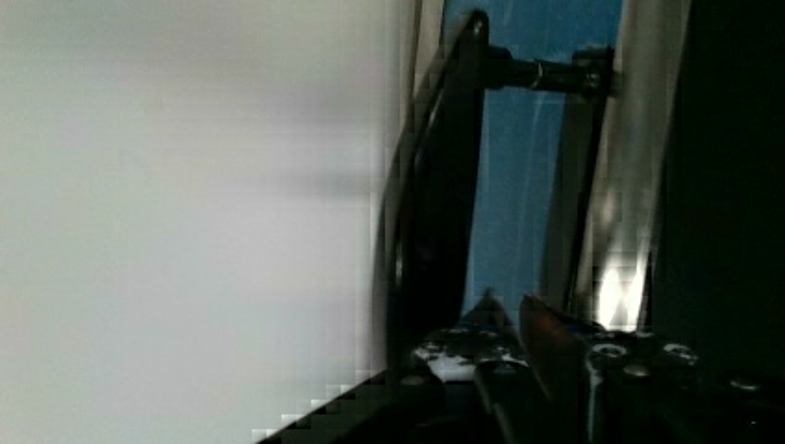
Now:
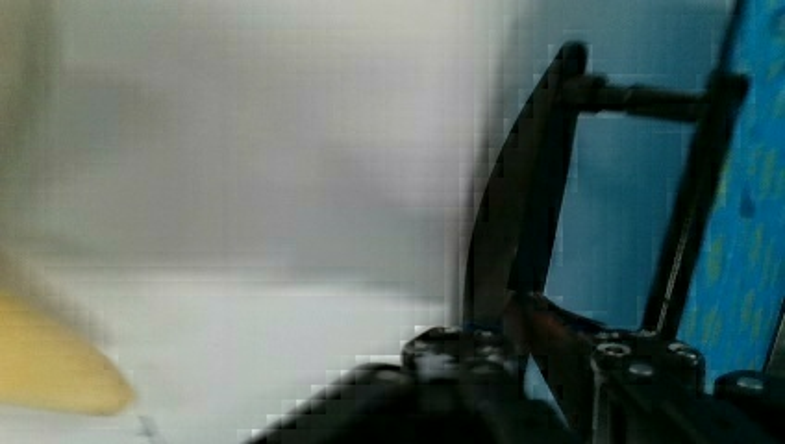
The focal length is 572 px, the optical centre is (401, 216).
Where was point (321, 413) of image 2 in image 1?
on the gripper
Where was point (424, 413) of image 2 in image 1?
on the gripper
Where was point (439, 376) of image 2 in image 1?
on the gripper
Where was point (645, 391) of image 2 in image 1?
on the gripper
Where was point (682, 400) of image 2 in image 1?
on the gripper
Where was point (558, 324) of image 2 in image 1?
on the gripper
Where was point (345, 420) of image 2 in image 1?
on the gripper
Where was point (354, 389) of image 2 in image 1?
on the gripper
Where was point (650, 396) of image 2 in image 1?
on the gripper
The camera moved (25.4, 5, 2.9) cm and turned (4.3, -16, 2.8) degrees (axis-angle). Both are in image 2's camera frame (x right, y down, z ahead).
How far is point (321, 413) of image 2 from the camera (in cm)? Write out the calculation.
Same point in image 1: it moves with the camera, so can't triangulate
Estimated depth ≈ 10.5 cm
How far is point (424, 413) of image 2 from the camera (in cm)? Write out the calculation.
Same point in image 1: it moves with the camera, so can't triangulate
Estimated depth ≈ 10.8 cm
